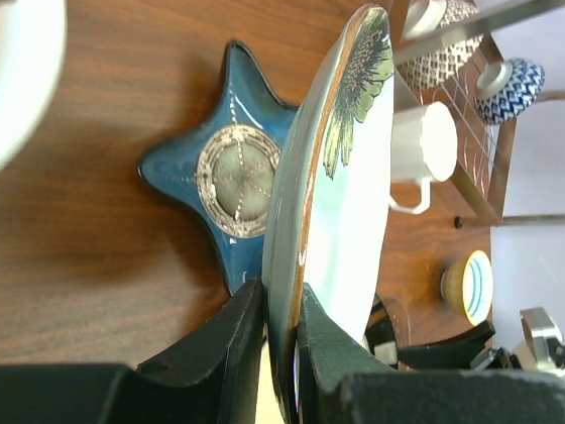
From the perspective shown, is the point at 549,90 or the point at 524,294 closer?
the point at 549,90

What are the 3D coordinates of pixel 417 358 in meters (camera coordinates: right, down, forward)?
(0.162, 0.177, 0.460)

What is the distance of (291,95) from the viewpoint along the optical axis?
16.88 inches

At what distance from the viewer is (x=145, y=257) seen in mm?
317

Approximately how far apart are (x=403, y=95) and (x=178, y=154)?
28.2cm

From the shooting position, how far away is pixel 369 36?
172 millimetres

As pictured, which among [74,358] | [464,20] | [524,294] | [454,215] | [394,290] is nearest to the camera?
[74,358]

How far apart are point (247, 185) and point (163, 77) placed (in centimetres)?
11.7

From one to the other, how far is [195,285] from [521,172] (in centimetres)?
76.6

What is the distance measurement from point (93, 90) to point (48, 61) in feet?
0.540

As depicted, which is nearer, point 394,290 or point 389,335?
point 389,335

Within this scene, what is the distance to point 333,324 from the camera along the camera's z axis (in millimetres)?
98

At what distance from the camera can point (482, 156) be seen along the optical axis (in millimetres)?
674

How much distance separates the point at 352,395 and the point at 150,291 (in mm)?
312

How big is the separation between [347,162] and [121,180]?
184mm

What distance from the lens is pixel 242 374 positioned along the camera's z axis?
87mm

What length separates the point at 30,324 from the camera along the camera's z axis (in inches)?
10.39

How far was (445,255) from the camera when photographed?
0.666m

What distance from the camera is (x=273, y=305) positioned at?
0.405ft

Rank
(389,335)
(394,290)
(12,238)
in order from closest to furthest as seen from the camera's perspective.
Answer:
(12,238), (389,335), (394,290)

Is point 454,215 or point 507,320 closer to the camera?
point 454,215

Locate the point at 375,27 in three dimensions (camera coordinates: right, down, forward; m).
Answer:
(0.041, -0.081, 0.172)

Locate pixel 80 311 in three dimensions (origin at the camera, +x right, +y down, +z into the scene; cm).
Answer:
(-14.4, 7.1, 28.4)
